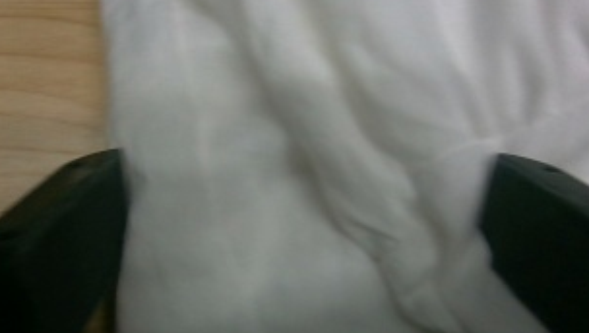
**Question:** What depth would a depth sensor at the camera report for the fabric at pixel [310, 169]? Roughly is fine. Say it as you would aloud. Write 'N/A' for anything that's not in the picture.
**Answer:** Eleven centimetres.

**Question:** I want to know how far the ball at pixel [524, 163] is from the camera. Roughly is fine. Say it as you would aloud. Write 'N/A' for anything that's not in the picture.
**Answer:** N/A

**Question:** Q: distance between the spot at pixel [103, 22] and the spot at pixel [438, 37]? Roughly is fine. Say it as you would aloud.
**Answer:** Ten centimetres.

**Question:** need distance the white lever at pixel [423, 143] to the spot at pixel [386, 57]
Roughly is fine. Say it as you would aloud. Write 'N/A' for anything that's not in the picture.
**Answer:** N/A

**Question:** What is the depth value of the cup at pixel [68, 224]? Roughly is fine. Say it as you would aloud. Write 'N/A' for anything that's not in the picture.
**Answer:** N/A

